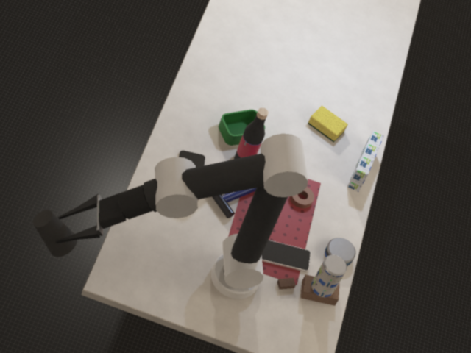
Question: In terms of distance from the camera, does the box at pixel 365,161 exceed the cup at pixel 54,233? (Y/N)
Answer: Y

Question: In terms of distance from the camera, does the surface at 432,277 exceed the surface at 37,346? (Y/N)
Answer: Y

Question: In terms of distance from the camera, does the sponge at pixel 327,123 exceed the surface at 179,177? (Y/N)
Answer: Y

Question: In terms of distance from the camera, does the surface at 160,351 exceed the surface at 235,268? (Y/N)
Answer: Y

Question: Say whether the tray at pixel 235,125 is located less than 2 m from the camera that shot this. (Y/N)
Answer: N

